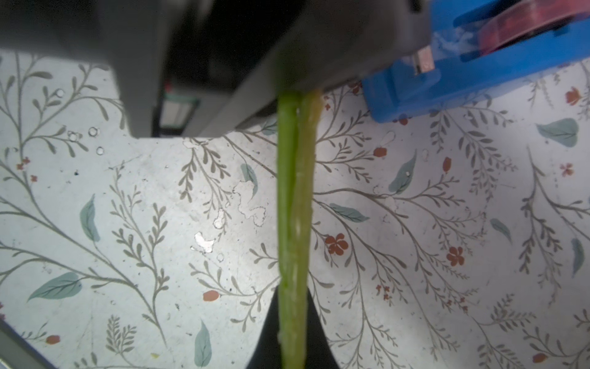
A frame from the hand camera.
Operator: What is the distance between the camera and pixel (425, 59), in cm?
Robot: ~9.9 cm
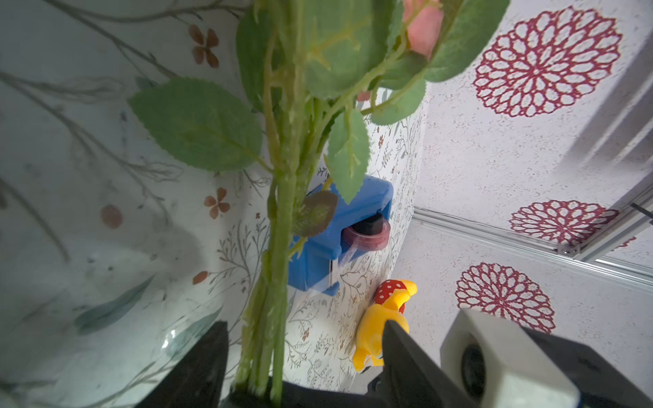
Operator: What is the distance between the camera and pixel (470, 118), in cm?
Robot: ~50.1 cm
